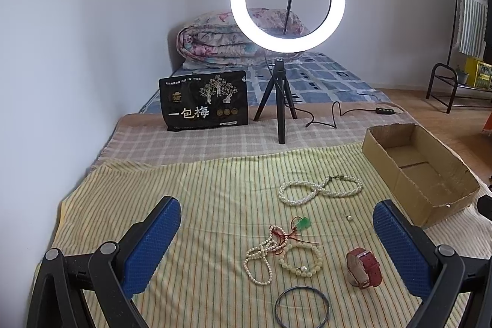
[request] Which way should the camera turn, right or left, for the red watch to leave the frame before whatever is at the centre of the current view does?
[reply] left
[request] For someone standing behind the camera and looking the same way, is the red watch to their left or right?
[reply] right
